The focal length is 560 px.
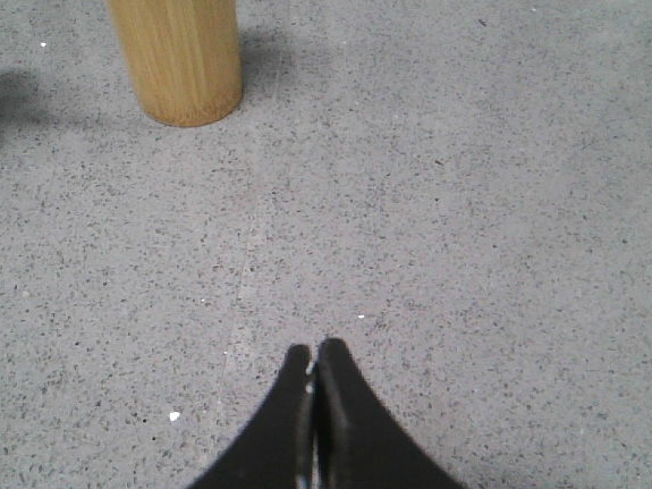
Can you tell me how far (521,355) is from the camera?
310 millimetres

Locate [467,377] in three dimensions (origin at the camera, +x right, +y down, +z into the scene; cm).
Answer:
(7.5, 7.1, 30.2)

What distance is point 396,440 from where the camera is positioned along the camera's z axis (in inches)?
3.08

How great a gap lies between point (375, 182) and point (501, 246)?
0.300ft

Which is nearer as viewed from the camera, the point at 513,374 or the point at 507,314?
the point at 513,374

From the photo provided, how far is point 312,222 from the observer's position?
35.5cm

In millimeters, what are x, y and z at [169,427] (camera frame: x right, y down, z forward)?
(-78, 91, 279)

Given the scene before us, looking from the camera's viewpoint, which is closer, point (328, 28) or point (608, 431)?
point (608, 431)

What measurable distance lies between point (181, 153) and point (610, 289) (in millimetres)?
286

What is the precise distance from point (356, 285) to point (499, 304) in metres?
0.08

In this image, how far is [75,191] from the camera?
0.36 m

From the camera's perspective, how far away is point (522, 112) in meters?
0.42

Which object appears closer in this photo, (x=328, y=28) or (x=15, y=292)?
(x=15, y=292)

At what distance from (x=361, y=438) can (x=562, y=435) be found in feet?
0.81

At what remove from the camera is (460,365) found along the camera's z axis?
0.30m

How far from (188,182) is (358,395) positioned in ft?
0.99

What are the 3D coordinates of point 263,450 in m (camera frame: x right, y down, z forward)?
(-0.008, 0.027, 0.075)

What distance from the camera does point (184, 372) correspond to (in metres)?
0.30

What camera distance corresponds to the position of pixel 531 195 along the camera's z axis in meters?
0.38

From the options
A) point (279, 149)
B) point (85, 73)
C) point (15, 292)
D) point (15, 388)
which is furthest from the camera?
point (85, 73)

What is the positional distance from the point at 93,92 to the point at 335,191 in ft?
0.66

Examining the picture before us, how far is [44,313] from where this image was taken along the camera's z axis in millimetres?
311

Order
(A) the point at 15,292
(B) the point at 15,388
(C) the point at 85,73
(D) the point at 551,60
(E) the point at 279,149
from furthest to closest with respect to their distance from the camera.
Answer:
(D) the point at 551,60 > (C) the point at 85,73 > (E) the point at 279,149 > (A) the point at 15,292 > (B) the point at 15,388
